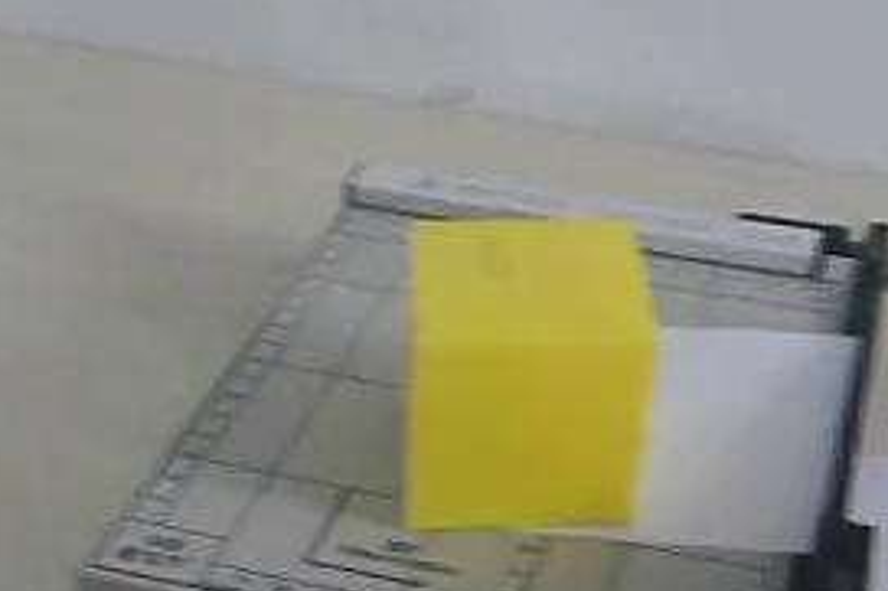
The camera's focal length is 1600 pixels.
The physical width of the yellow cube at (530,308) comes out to 6.1 cm.
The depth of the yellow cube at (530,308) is 40.4 cm.
